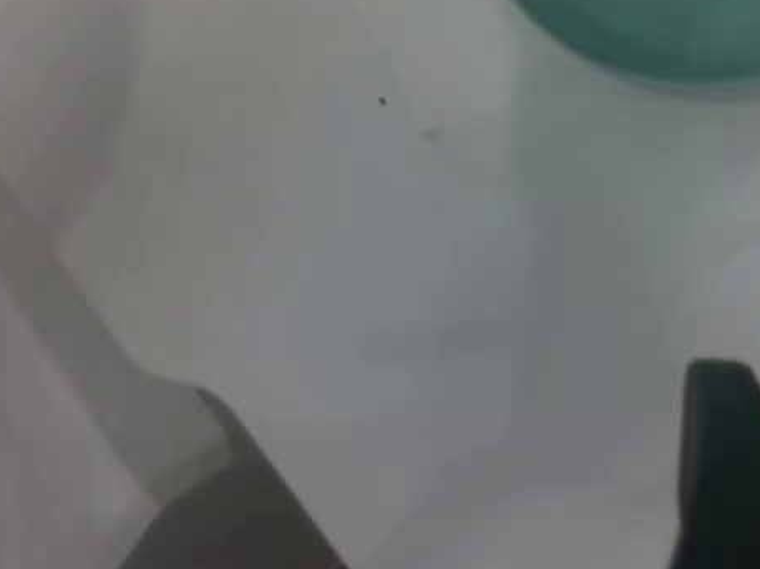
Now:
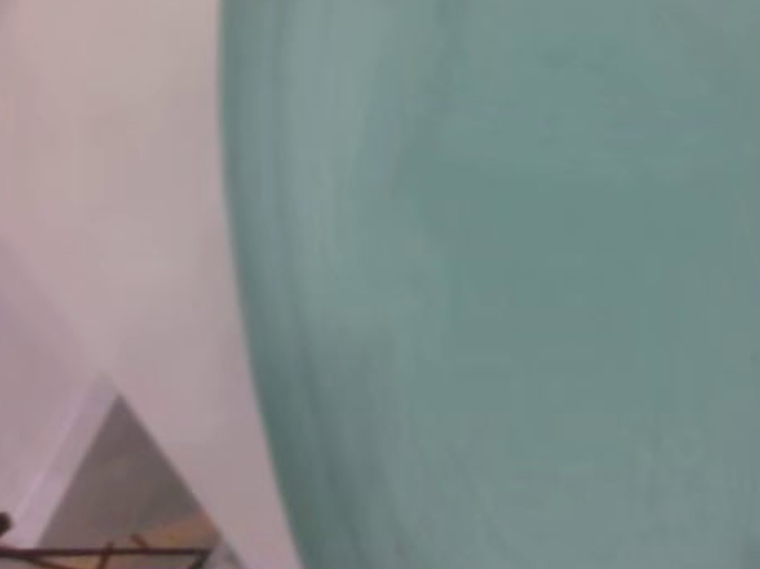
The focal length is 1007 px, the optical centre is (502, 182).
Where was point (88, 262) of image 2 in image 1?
[315, 421]
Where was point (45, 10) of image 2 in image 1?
[285, 172]
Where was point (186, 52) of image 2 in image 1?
[447, 227]
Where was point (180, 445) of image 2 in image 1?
out of view
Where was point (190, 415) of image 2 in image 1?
out of view
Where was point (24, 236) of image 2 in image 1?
[238, 388]
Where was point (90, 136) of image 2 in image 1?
[328, 297]
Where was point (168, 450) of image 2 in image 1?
out of view
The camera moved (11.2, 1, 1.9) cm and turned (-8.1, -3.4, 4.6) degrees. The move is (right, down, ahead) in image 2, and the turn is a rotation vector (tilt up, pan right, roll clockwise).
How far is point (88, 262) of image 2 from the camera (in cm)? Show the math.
Same point in image 1: (315, 421)
Lens distortion: small
Without the rotation = (315, 421) rotated by (8.1, 3.4, -4.6) degrees = (393, 285)
Disparity in x = 393 - 88 = 305 px
Pixels from centre = 393 - 502 = -109 px
Depth = (focal length * move right - pixels from centre * move ahead) / disparity = (1007 * 11.2 - (-109) * 1.9) / 305 = (11278.4 - (-207.1)) / 305 = 11485.5 / 305 = 37.7 cm
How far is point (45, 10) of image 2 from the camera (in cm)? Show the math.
Same point in image 1: (285, 172)
Lens distortion: small
Without the rotation = (285, 172) rotated by (8.1, 3.4, -4.6) degrees = (339, 45)
Disparity in x = 339 - 45 = 294 px
Pixels from centre = 339 - 502 = -163 px
Depth = (focal length * move right - pixels from centre * move ahead) / disparity = (1007 * 11.2 - (-163) * 1.9) / 294 = (11278.4 - (-309.7)) / 294 = 11588.1 / 294 = 39.4 cm
